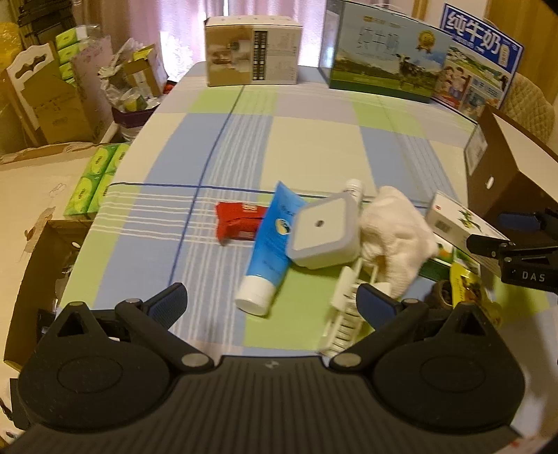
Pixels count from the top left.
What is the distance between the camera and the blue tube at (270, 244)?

Maybe 231 millimetres.

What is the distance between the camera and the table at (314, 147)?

Maybe 357 millimetres.

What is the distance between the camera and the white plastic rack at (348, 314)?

Maybe 176 millimetres.

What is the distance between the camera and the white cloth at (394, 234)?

Maybe 187 millimetres.

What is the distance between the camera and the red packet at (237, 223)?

Maybe 244 millimetres.

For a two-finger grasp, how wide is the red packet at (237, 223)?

Probably around 42 millimetres.

